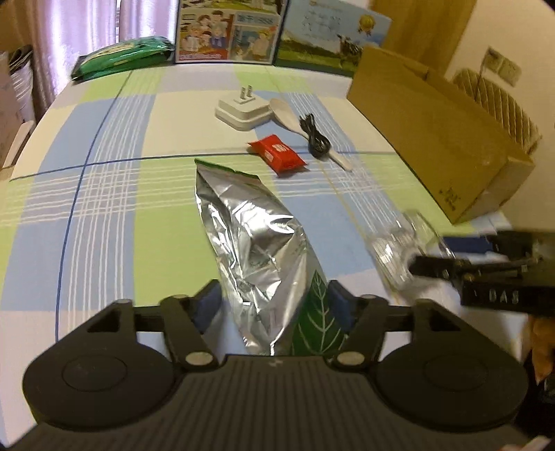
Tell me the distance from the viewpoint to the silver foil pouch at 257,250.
153 millimeters
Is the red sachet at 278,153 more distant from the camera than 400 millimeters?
no
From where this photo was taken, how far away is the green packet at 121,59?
373 millimeters
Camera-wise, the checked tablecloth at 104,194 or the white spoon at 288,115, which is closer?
the checked tablecloth
